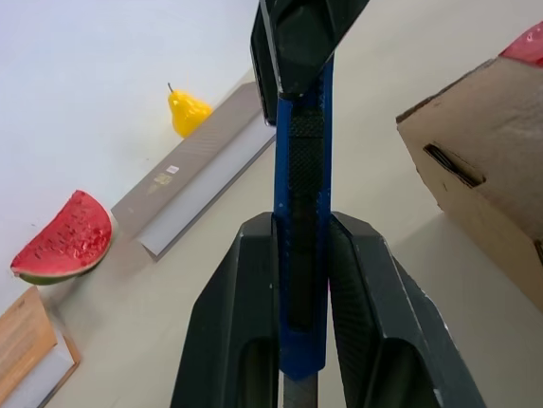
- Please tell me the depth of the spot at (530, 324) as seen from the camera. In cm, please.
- Approx. 12.4 cm.
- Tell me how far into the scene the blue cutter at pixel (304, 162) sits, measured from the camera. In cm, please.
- Approx. 8.8 cm.
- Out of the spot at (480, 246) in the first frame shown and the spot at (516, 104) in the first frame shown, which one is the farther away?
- The spot at (480, 246) in the first frame shown.
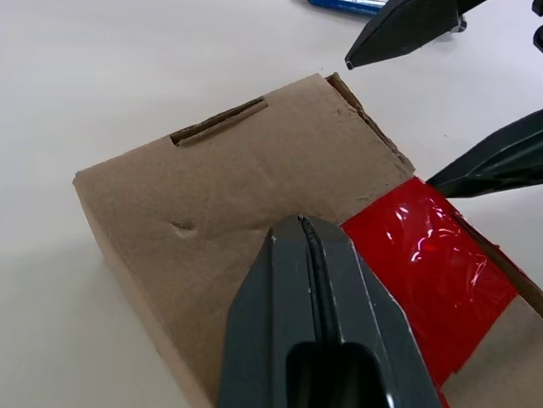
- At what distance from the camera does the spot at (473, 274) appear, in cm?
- Approx. 10.3 cm.
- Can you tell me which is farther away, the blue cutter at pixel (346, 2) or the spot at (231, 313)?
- The blue cutter at pixel (346, 2).
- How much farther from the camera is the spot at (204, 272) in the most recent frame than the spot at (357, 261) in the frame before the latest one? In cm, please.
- 2.2 cm.
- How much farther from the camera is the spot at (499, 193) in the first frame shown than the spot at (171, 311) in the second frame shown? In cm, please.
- 2.1 cm.
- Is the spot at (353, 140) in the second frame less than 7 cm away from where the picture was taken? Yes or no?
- No.
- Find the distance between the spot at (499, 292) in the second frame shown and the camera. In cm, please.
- Approx. 10.2 cm.
